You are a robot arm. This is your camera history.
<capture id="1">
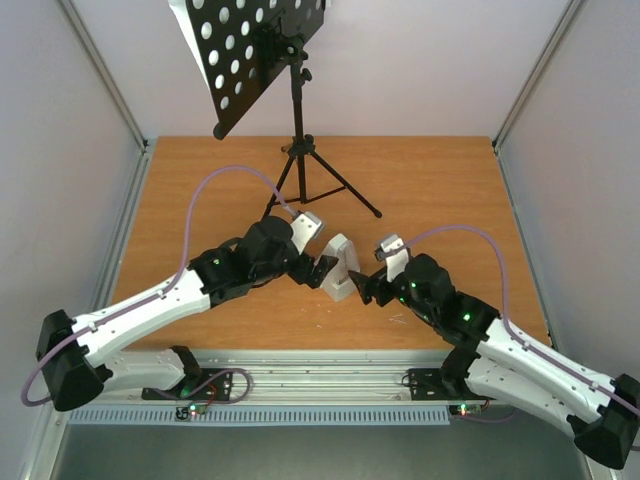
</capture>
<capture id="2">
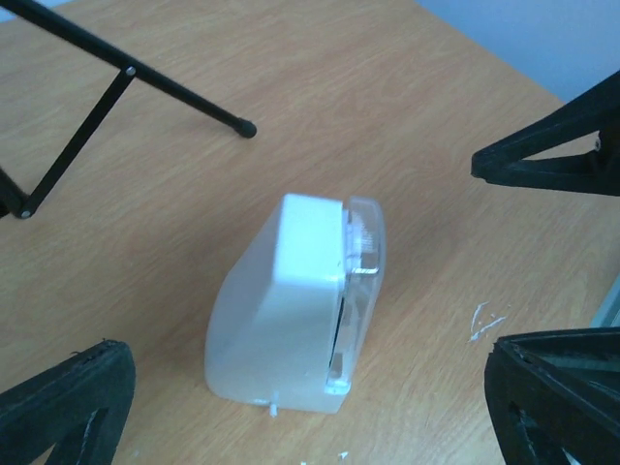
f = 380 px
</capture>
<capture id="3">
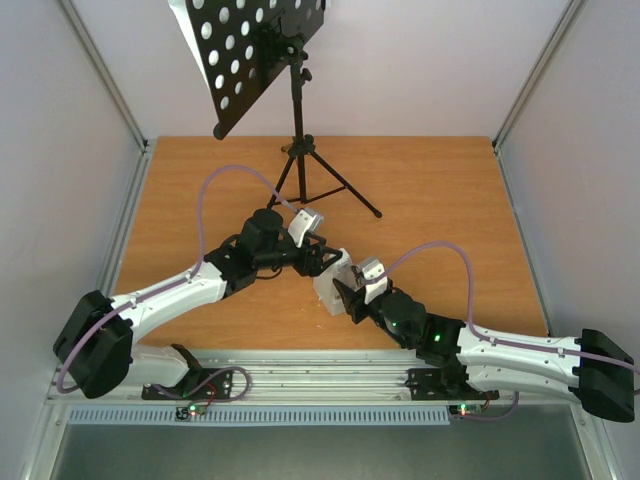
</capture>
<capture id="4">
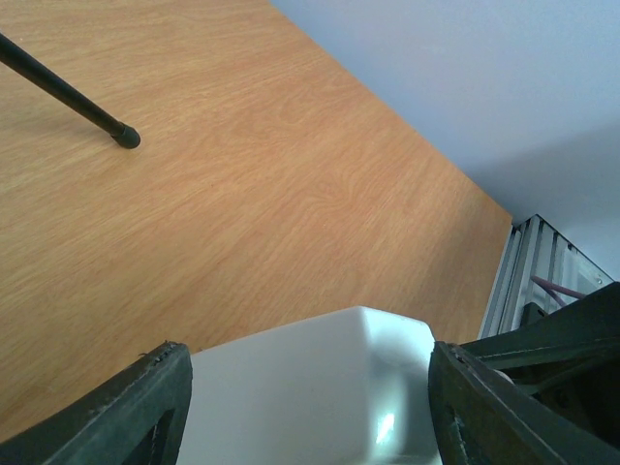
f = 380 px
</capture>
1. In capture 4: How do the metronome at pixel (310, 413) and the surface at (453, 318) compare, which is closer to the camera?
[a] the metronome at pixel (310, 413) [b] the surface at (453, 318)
a
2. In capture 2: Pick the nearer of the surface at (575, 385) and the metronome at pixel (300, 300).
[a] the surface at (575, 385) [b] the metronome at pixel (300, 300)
a
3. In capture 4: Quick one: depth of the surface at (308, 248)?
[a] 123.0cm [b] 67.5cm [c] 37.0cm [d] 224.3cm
c
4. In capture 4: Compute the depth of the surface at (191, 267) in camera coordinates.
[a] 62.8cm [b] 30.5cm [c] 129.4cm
b
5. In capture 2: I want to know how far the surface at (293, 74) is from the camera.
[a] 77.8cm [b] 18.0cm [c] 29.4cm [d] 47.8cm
d
